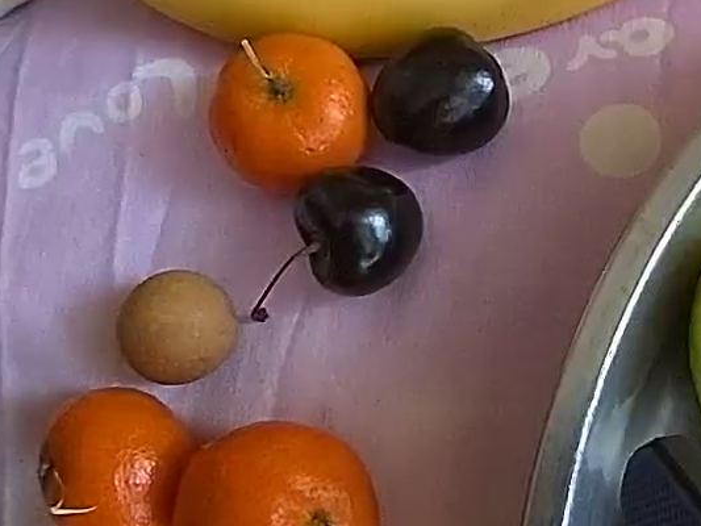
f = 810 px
Question: Sorting by position in the frame with the lowest in the image listed first, which of the round tan longan or the dark glossy cherry at (x=439, y=91) comes first?
Answer: The round tan longan

Question: Cropping away the upper part of the picture bit by bit, which of the dark glossy cherry at (x=439, y=91) or the round tan longan is the last to remain?
Answer: The round tan longan

Question: Suppose the image is mirrored so that its left and right trade places. Is the round tan longan then on the right or left side?
Answer: Right

Question: In the camera's view, which way would the round tan longan need to slide to line up with the dark glossy cherry at (x=439, y=91): left or right?
Answer: Right

